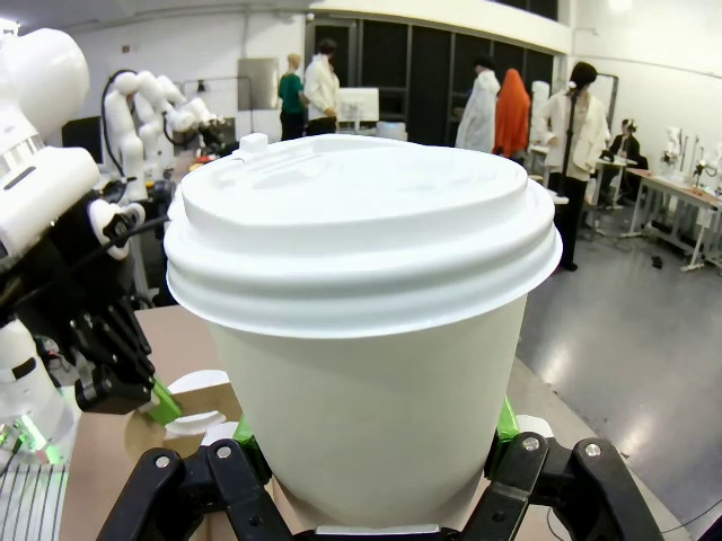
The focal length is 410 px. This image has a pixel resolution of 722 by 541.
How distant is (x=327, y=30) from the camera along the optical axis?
16.526ft

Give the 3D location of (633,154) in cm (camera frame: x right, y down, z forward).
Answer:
(374.4, -173.1, 463.1)

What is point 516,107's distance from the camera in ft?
11.964

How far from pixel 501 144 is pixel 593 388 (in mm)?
2794

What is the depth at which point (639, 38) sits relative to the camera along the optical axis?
14.444ft

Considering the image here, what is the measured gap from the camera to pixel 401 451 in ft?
0.266

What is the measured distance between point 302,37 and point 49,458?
5770mm

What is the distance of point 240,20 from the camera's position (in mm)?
4626

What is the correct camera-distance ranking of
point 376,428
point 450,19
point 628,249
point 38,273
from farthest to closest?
point 450,19 > point 628,249 > point 38,273 > point 376,428

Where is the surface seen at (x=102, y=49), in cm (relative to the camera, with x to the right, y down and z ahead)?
(-347.2, -310.7, 411.6)

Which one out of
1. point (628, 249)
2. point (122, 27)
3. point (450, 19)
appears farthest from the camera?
point (450, 19)

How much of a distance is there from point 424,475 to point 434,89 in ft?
21.504

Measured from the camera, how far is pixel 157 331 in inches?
29.93

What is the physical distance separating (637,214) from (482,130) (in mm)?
2689

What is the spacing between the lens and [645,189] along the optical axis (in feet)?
14.086

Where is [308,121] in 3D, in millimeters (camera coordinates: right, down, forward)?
(-521, -1579, 3867)

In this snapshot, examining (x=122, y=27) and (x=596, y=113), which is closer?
(x=596, y=113)

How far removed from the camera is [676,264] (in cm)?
335.7

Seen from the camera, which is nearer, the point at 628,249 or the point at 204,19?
the point at 628,249

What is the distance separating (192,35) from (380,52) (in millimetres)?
2670

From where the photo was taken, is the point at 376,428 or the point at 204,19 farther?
the point at 204,19

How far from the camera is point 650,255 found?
3.552 metres

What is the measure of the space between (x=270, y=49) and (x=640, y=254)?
5208mm
